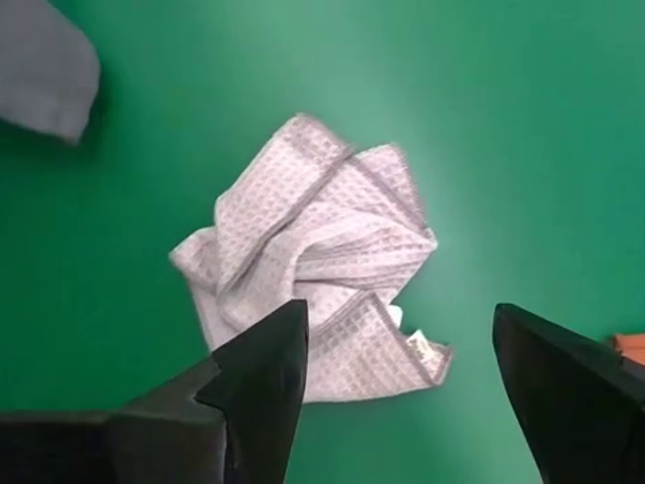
- please estimate depth for the point at (x=6, y=128)
A rough figure will do.
- Approx. 342 mm.
- Estimate the real-world distance between the point at (x=196, y=205) and the point at (x=579, y=406). A rough figure will do.
- Approx. 297 mm.
- Distance of the point at (x=386, y=426) from the lens? A rough figure will do.
- Approx. 306 mm.
- please estimate depth for the point at (x=78, y=88)
A rough figure will do.
- Approx. 312 mm.
- how far away is the point at (x=512, y=74) from the camera in this shot
A rough figure will do.
- Approx. 325 mm.
- What's farther from the viewpoint: the point at (x=579, y=406) or the point at (x=196, y=205)?
- The point at (x=196, y=205).
- Find the distance between the point at (x=96, y=246) and the camera. A rough figure will do.
- Approx. 330 mm.
